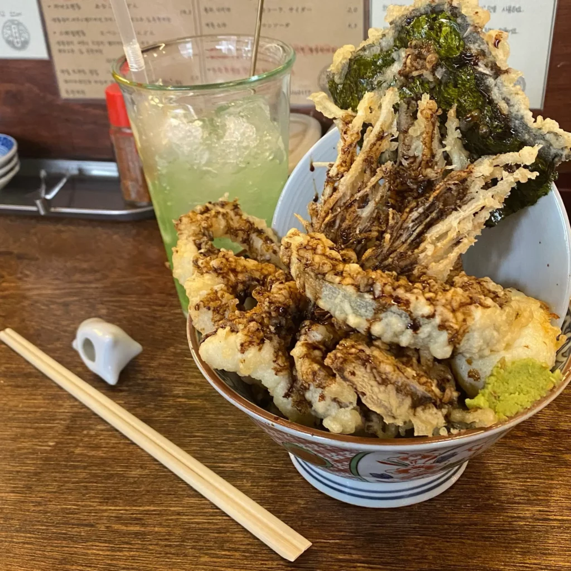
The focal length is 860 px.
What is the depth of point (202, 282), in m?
0.351
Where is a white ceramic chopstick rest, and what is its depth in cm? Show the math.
Location: (104, 348)
Edges: (79, 325), (124, 366)
Apparent size = sqrt((124 - 79)^2 + (366 - 325)^2) = 61 px
Physical size ≈ 3.0 cm
Depth = focal length * physical size / apparent size = 860 * 3.0 / 61 = 42.3 cm
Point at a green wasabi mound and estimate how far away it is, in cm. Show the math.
Location: (515, 387)
Edges: (468, 406), (557, 370)
Apparent size = sqrt((557 - 468)^2 + (406 - 370)^2) = 96 px
Physical size ≈ 3.5 cm
Depth = focal length * physical size / apparent size = 860 * 3.5 / 96 = 31.4 cm
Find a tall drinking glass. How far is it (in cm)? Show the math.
Location: (211, 124)
Edges: (185, 309), (219, 38)
Apparent size = sqrt((219 - 185)^2 + (309 - 38)^2) = 273 px
Physical size ≈ 13.7 cm
Depth = focal length * physical size / apparent size = 860 * 13.7 / 273 = 43.2 cm
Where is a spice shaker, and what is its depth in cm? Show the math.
Location: (125, 149)
Edges: (111, 85), (138, 205)
Apparent size = sqrt((138 - 111)^2 + (205 - 85)^2) = 123 px
Physical size ≈ 8.0 cm
Depth = focal length * physical size / apparent size = 860 * 8.0 / 123 = 55.9 cm
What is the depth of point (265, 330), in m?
0.330
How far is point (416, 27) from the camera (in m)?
0.329
